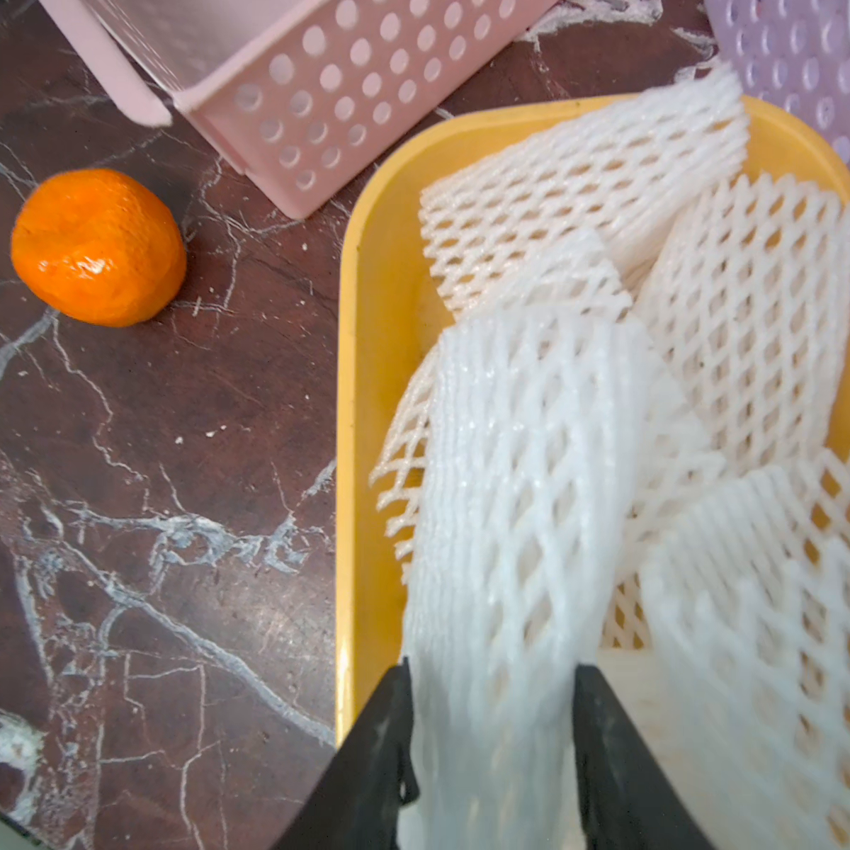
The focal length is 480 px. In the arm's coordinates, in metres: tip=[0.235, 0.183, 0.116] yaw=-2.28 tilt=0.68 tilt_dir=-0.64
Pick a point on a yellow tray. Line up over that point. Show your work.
Yellow tray: at (380, 293)
Going straight down, the gripper lands at: (492, 691)
Error right in the image ≈ -0.043 m
Error up in the image ≈ 0.104 m
Image right, in the arm's axes = (cos(yaw), sin(yaw)) = (cos(-2.28), sin(-2.28)) = (-0.651, -0.759)
Image up, in the arm's axes = (-sin(yaw), cos(yaw)) = (0.759, -0.651)
Move = error right × image right + error up × image up = -0.043 × (-0.651, -0.759) + 0.104 × (0.759, -0.651) = (0.107, -0.035) m
Goal = tip + move = (0.235, 0.183) + (0.107, -0.035) = (0.342, 0.148) m
Distance to move = √(0.107² + (-0.035)²) = 0.113 m
Already lined up (within 0.02 m)? 0.113 ≥ 0.02, so no
